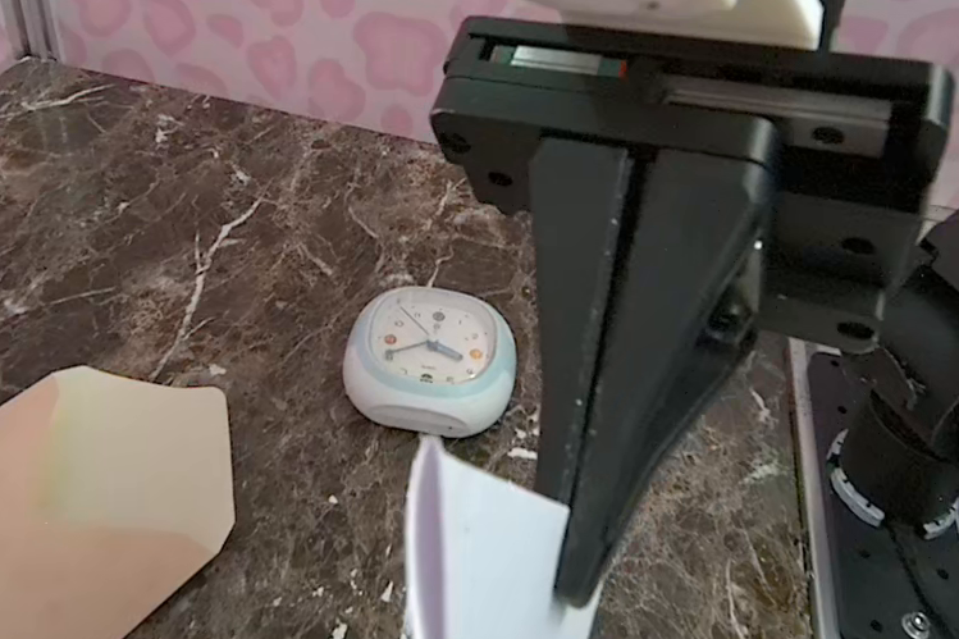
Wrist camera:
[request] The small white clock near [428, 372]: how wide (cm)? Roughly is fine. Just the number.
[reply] 10
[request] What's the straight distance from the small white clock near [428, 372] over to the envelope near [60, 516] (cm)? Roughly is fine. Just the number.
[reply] 21
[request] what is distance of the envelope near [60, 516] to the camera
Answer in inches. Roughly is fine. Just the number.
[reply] 18
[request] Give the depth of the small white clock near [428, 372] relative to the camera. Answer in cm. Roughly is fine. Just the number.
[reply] 51
